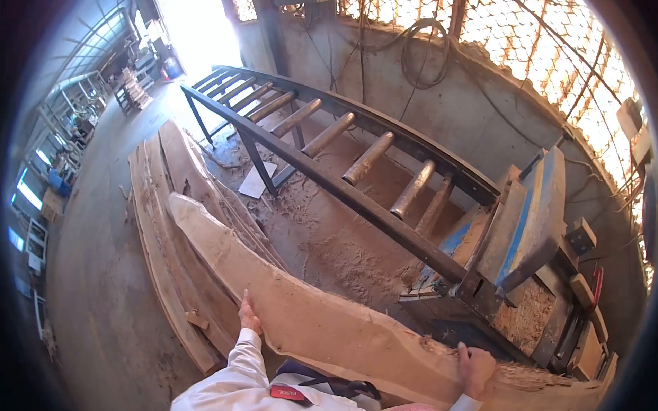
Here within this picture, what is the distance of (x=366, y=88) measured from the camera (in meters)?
1.358

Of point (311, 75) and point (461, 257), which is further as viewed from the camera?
point (311, 75)

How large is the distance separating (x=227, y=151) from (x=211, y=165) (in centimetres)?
31.4

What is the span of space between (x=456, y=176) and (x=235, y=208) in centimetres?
156.7

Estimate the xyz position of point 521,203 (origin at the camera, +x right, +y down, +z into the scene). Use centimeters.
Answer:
(60.7, -1.7, 46.5)

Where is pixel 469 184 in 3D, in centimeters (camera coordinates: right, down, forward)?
(56.0, -9.2, 71.0)

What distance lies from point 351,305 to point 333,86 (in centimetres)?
159.8

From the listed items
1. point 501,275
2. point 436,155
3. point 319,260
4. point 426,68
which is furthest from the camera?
point 319,260

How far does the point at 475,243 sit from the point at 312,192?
4.604 ft

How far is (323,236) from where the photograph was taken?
1.651 meters

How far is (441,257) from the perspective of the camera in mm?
589

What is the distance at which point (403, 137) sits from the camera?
32.14 inches

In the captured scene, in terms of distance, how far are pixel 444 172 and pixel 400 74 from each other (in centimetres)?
72.0

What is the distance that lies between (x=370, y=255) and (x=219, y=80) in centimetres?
200.6

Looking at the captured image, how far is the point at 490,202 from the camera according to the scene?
697 mm

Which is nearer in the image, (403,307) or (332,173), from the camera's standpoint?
(403,307)

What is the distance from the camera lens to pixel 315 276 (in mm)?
1492

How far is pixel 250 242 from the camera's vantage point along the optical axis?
135.6 centimetres

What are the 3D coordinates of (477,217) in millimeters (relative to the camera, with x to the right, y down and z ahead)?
(612, 42, 716)

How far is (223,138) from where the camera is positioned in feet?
8.078

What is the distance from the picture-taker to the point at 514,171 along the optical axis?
68.8 cm

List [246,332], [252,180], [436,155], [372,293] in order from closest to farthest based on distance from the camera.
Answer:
[246,332] < [436,155] < [372,293] < [252,180]

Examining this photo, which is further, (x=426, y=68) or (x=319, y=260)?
(x=319, y=260)
